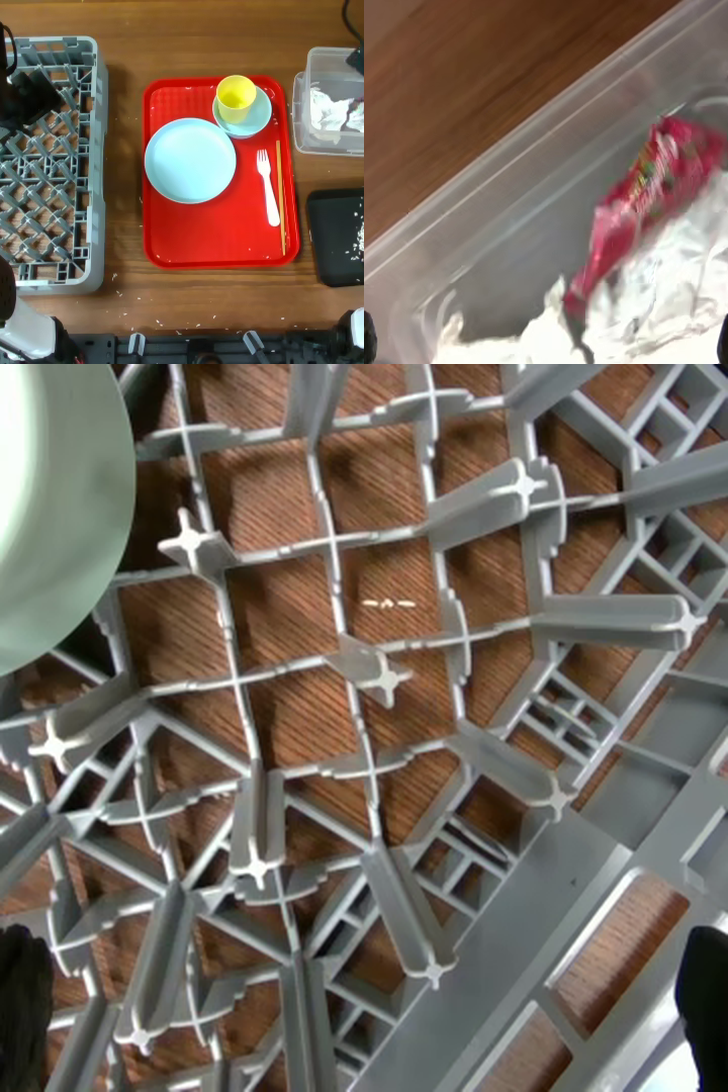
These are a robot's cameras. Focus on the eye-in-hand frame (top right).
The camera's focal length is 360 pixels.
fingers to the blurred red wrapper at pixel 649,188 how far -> 124 mm
